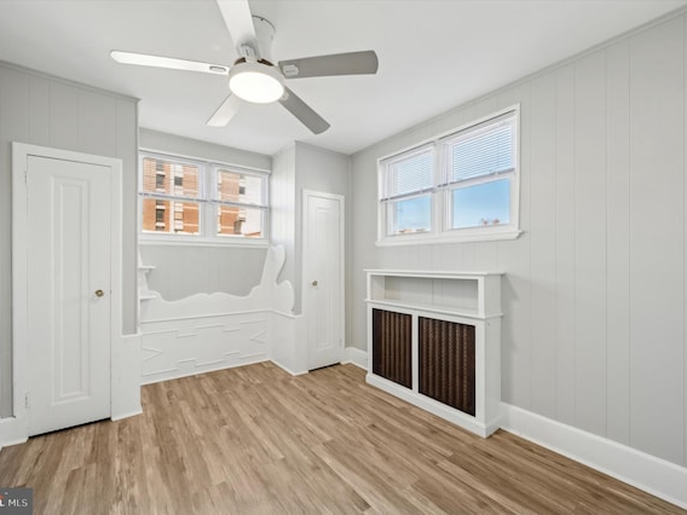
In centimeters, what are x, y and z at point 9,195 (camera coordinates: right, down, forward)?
(-250, -47, 221)

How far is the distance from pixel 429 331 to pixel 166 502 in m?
2.24

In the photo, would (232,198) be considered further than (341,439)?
Yes

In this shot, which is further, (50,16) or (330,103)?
(330,103)

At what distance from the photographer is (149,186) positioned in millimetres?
3432

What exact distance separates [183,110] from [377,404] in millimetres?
3412

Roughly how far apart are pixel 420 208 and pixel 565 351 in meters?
1.84

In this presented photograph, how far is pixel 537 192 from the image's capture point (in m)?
2.41

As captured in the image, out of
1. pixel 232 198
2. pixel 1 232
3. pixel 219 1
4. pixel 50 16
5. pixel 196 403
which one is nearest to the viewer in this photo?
pixel 219 1

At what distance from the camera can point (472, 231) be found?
9.33ft

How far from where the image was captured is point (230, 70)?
160 centimetres

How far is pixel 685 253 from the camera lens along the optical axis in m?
1.79

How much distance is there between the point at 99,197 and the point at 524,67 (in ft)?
11.6

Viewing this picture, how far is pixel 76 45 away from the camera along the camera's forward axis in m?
2.01

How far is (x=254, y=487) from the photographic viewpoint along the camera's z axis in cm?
181

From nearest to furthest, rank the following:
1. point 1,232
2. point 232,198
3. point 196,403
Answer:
point 1,232 < point 196,403 < point 232,198

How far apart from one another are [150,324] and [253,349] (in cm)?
126

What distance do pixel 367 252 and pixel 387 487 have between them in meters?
2.61

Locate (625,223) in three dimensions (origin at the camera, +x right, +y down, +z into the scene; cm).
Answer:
(181, -22, 200)

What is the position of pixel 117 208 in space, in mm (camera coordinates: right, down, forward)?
(-1959, -426, 2585)

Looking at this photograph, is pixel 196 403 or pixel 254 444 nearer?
pixel 254 444

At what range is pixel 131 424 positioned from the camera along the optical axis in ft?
8.13

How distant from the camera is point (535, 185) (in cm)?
242
